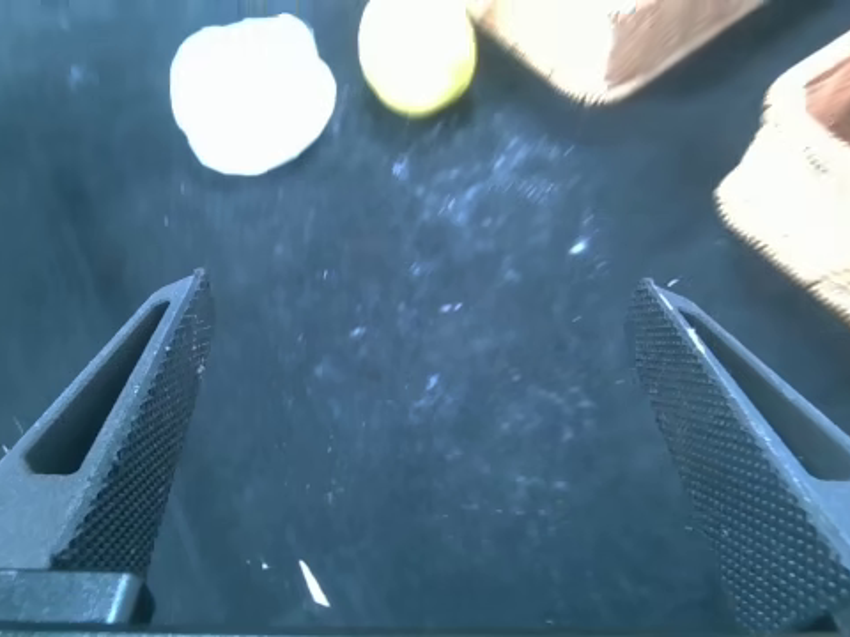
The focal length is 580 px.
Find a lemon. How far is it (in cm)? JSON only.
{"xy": [418, 34], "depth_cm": 32.6}
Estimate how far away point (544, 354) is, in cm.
28.3
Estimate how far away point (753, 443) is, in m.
0.086
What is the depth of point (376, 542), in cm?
26.1
